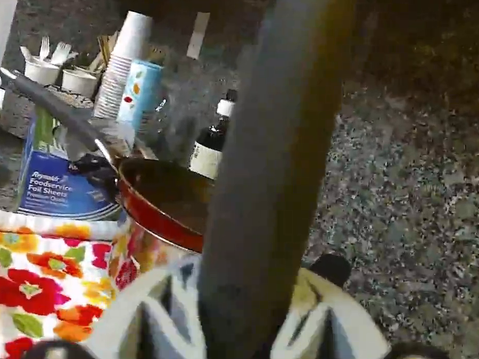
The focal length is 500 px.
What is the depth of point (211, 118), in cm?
105.6
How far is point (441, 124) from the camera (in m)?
0.54
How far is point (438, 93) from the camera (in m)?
0.56
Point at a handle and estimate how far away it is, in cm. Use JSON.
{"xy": [273, 164], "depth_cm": 8.3}
